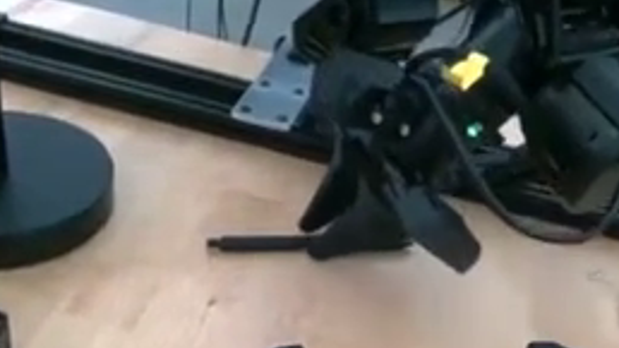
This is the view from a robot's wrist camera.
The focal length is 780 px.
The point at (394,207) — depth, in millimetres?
About 452 millimetres.

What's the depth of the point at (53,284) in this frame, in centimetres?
About 47.2 centimetres.

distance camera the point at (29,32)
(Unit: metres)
About 0.719 metres.

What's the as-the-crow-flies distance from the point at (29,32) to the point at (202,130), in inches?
About 7.9 inches.

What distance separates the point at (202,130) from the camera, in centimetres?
About 64.7 centimetres.

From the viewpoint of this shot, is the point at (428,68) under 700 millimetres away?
Yes.

